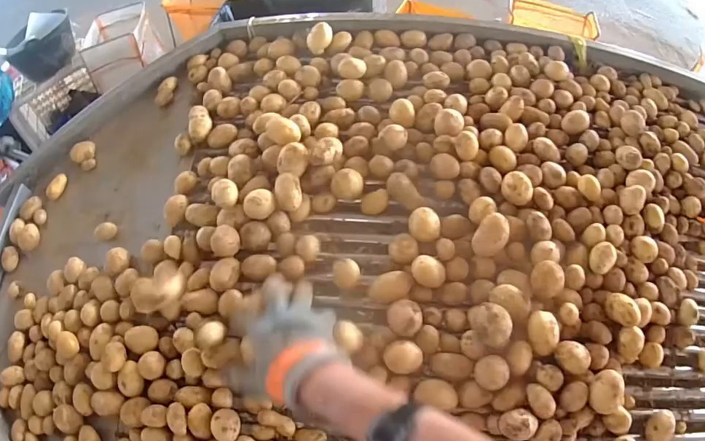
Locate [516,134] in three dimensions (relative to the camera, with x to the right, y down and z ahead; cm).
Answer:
(24.6, -14.1, 64.7)

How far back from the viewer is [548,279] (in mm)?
498

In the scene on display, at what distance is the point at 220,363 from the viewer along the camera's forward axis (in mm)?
487

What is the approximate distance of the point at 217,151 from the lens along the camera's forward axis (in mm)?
706

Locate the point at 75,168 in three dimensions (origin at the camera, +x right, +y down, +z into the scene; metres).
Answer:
(-0.524, -0.131, 0.744)

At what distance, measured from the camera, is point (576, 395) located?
0.444m

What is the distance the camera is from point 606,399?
422 millimetres

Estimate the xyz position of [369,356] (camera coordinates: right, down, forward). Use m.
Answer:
(0.019, 0.155, 0.497)

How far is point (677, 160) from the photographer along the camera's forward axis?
2.029ft

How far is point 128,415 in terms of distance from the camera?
47.4 cm

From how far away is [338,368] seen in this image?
38.7 cm

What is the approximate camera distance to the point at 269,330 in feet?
1.504
